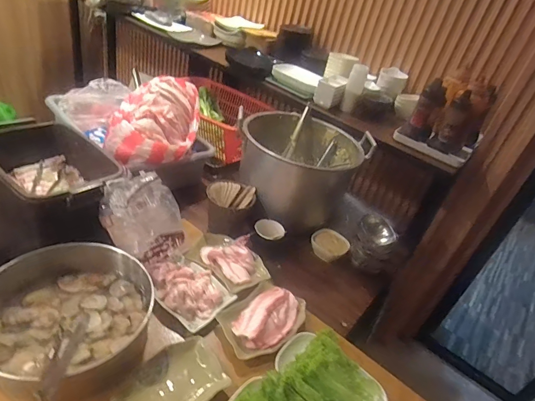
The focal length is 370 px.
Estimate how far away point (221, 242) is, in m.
0.965
